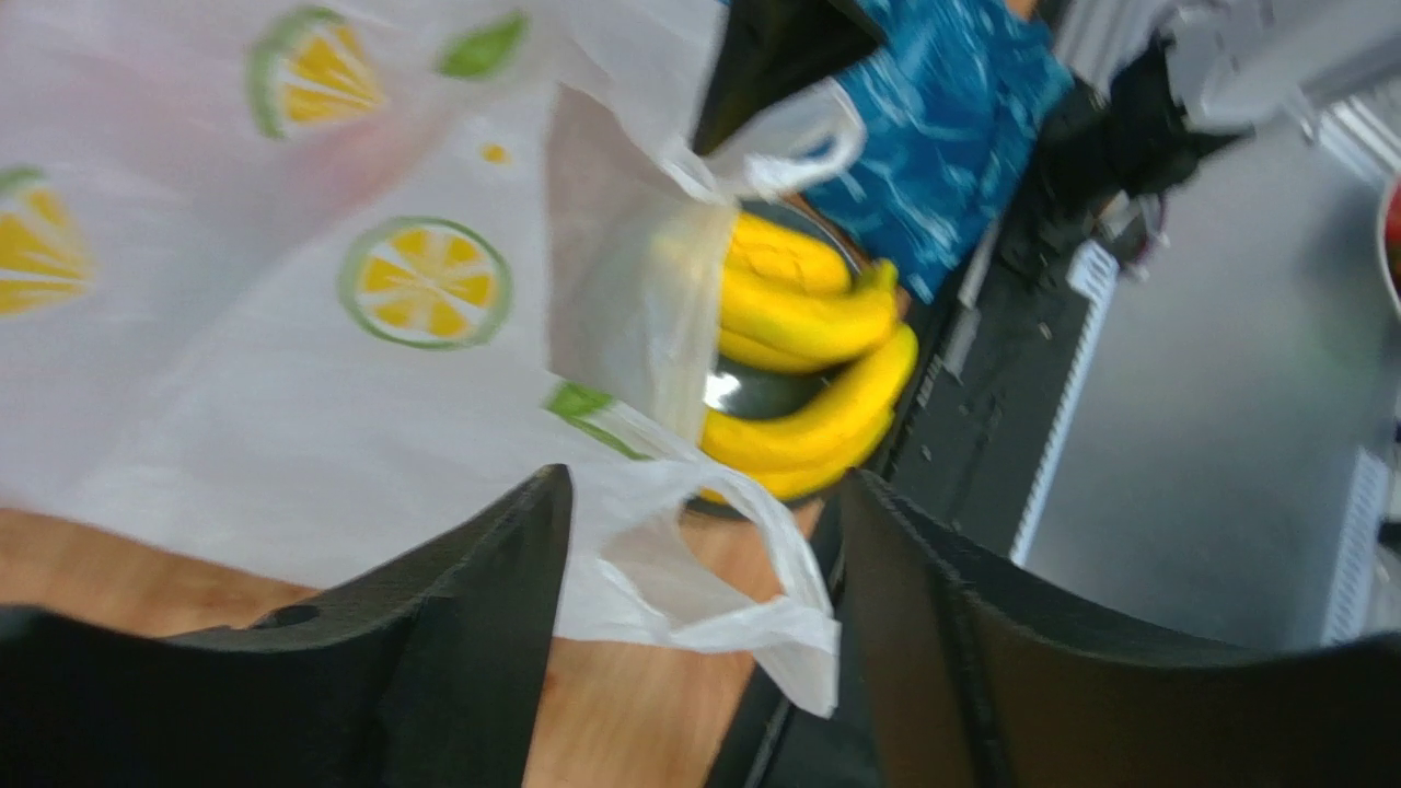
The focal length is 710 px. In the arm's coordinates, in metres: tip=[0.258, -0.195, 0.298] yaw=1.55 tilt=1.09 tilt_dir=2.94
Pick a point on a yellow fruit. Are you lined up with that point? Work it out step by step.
Yellow fruit: pixel (771, 444)
Where the gripper would land if it went straight down: (552, 515)
Gap right in the picture ~ 0.104 m
Gap up in the picture ~ 0.038 m
Picture right, in the arm's axes = (cos(yaw), sin(yaw)) = (cos(1.55), sin(1.55)) = (0.021, 1.000)
Picture up, in the arm's axes = (-sin(yaw), cos(yaw)) = (-1.000, 0.021)
Move = gap right * picture right + gap up * picture up = 0.104 * (0.021, 1.000) + 0.038 * (-1.000, 0.021) = (-0.036, 0.105) m
Goal = tip + move = (0.258, -0.195) + (-0.036, 0.105) = (0.222, -0.090) m
Length of the move = sqrt((-0.036)**2 + 0.105**2) = 0.111 m
Lined up (within 0.02 m)? 0.111 >= 0.02, so no
